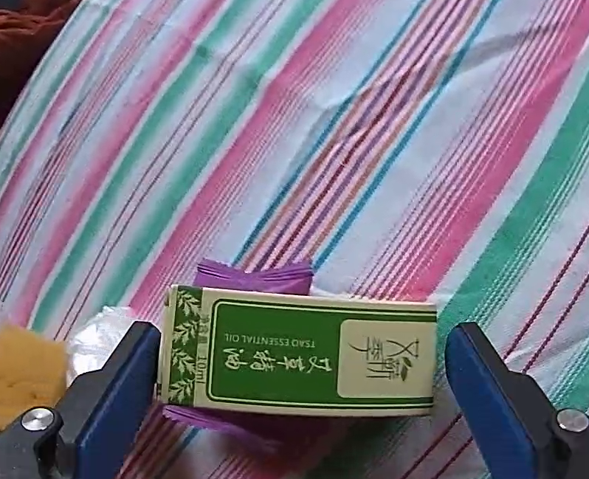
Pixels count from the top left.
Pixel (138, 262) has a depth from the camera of 21.3 cm.
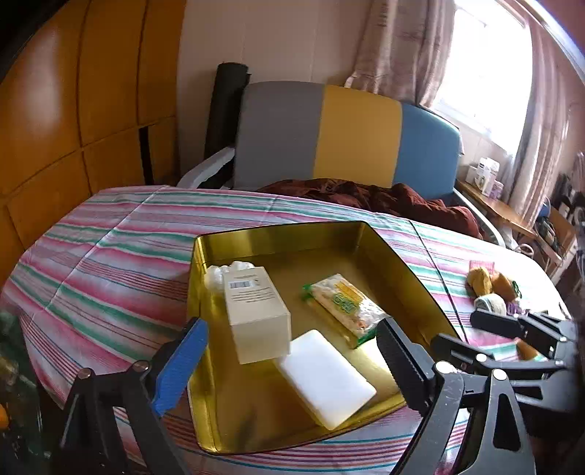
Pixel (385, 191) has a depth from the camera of 87.5 cm.
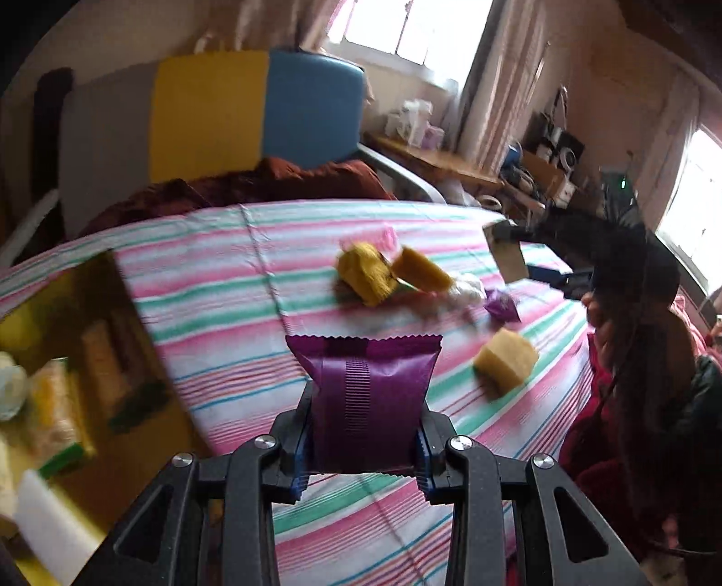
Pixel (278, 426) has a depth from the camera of 8.3 cm.
